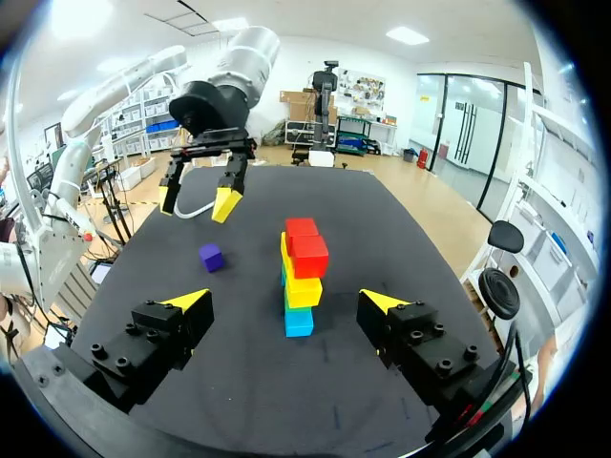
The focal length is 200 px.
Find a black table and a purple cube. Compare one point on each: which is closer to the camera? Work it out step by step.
Black table: pixel (410, 230), depth ≈ 42.2 cm
Purple cube: pixel (211, 256), depth ≈ 28.7 cm
Compare the depths: 28.7 < 42.2
Answer: purple cube
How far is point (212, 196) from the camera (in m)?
0.499
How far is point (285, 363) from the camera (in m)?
0.191
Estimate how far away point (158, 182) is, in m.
2.319
